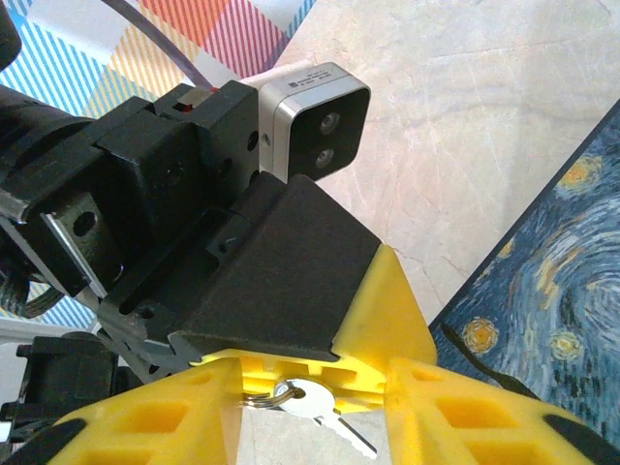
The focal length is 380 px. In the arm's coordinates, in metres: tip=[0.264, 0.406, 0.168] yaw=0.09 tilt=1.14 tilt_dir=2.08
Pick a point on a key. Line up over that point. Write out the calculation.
Key: at (318, 405)
Going straight down, the gripper lands at: (311, 377)
Offset right in the image ~ -0.010 m
Offset up in the image ~ -0.005 m
Image right, in the arm's axes = (cos(yaw), sin(yaw)) = (cos(0.09), sin(0.09)) = (0.996, 0.090)
Image up, in the arm's axes = (-sin(yaw), cos(yaw)) = (-0.090, 0.996)
Move = offset right * image right + offset up * image up = -0.010 * (0.996, 0.090) + (-0.005) * (-0.090, 0.996) = (-0.010, -0.006) m
Target = tip + move = (0.264, 0.406) + (-0.010, -0.006) = (0.254, 0.400) m
Length of the move = sqrt((-0.010)**2 + (-0.006)**2) = 0.012 m
Already lined up (within 0.02 m)? 0.012 < 0.02, so yes
